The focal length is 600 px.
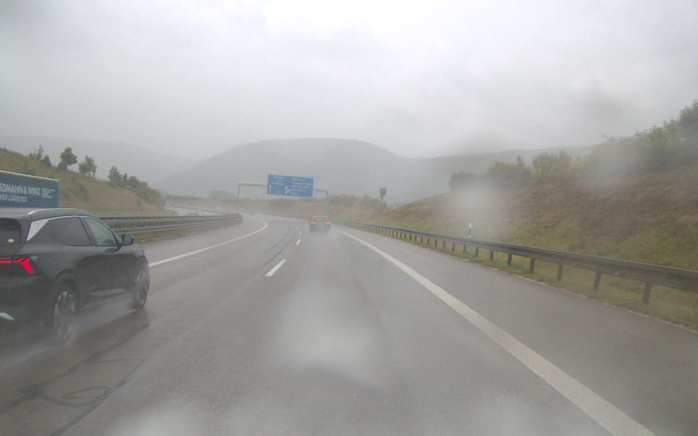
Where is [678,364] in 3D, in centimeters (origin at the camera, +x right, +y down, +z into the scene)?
(345, 146, 626)

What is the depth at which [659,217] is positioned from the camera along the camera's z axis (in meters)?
19.4

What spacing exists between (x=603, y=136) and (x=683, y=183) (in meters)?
10.5

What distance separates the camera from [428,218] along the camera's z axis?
2218 inches

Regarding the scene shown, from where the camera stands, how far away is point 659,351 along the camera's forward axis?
6738 mm

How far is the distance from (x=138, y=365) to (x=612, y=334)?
5.77m

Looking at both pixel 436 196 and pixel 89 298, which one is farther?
pixel 436 196

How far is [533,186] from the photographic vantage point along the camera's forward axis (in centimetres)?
4041

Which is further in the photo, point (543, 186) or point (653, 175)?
point (543, 186)

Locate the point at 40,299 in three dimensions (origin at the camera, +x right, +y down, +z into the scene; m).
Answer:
(-3.04, 0.77, 5.95)

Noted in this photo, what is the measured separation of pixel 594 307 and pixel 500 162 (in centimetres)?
3854

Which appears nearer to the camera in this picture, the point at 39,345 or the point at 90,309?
the point at 39,345

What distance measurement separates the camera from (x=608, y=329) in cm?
815

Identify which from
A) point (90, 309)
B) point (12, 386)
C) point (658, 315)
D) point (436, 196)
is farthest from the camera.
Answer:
point (436, 196)

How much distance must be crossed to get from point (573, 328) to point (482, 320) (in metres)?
1.25

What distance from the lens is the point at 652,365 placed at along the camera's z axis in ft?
20.4

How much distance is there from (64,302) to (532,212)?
28971 mm

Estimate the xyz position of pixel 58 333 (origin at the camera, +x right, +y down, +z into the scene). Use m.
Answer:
(-3.13, 1.19, 6.50)

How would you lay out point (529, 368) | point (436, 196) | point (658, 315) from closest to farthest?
1. point (529, 368)
2. point (658, 315)
3. point (436, 196)

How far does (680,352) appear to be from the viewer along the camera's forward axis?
6742 millimetres

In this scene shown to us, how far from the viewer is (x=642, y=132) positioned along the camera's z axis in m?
29.8

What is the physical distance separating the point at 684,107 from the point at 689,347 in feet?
65.0

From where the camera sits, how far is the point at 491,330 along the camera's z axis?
8.10 m
